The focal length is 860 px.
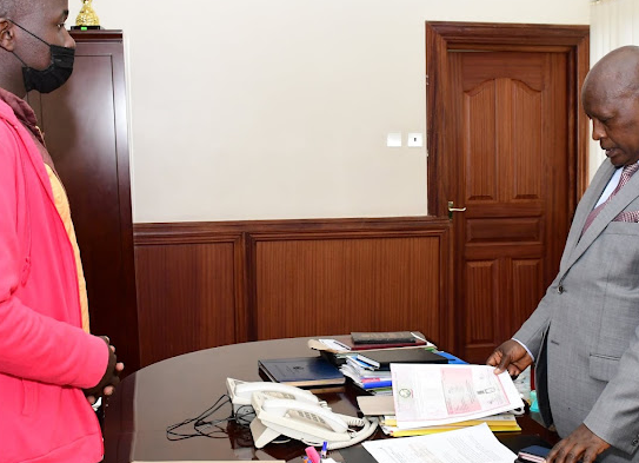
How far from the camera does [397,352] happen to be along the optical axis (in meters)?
2.41

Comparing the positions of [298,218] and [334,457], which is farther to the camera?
[298,218]

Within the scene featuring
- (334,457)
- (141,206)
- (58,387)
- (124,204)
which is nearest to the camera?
(58,387)

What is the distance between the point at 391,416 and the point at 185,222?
331cm

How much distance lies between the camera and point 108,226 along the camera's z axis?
426 centimetres

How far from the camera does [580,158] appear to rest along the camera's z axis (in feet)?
18.3

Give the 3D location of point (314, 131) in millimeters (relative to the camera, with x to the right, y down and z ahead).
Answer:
(-28, -603, 5184)

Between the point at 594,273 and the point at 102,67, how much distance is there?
296 cm

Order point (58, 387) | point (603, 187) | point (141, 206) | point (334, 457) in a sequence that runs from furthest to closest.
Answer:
point (141, 206), point (603, 187), point (334, 457), point (58, 387)

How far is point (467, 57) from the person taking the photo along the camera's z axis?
18.1 feet

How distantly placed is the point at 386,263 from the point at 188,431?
3.48m

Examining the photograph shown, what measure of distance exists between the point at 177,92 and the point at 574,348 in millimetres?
3525

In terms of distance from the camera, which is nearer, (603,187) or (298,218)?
(603,187)

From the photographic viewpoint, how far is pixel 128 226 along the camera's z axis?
4261 mm

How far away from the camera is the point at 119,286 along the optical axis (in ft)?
14.1

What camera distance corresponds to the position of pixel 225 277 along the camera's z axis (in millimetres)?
5104

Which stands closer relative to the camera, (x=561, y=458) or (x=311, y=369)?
(x=561, y=458)

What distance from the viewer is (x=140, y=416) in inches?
80.3

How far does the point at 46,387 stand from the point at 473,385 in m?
1.03

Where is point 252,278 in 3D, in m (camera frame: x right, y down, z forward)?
(-0.40, 0.28, 5.13)

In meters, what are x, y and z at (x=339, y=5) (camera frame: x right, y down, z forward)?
(0.12, -1.36, 5.18)

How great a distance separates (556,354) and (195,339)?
3.34 m

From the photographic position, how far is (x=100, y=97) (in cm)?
419
